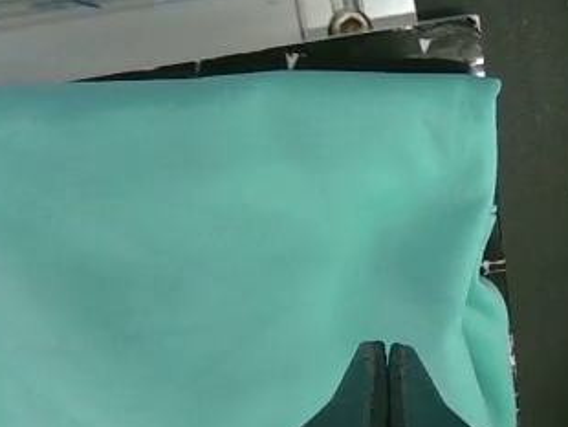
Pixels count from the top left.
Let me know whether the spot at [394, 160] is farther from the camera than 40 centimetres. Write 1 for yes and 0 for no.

0

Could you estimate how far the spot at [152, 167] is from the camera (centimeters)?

21.7 centimetres.

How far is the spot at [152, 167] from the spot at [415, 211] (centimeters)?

7.7 centimetres.

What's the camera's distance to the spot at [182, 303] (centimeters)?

22.8 centimetres.

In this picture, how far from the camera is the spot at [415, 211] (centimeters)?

21.2 centimetres.

